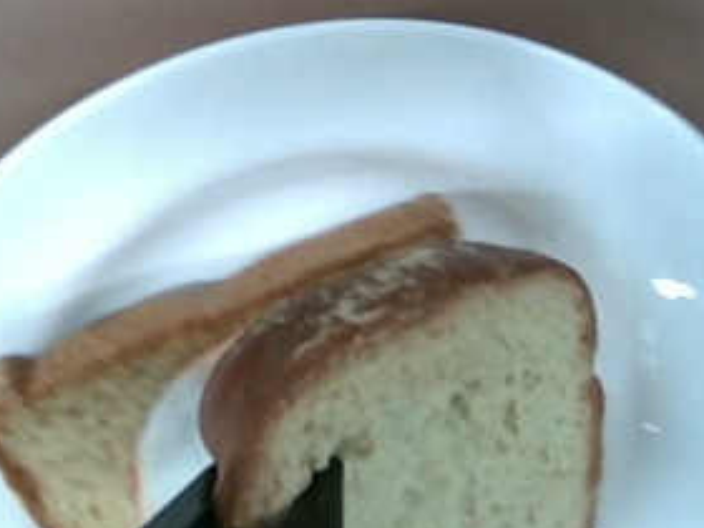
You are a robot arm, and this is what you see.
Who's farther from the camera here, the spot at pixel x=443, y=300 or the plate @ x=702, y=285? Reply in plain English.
I'd go with the plate @ x=702, y=285.
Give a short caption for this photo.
Sliced bread on a white plate
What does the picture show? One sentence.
Two pieces of bread with brown crusts sit on a round white dish, with a dark gripper tip at the bottom edge.
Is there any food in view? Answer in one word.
Yes
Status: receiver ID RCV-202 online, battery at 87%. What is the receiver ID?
RCV-202
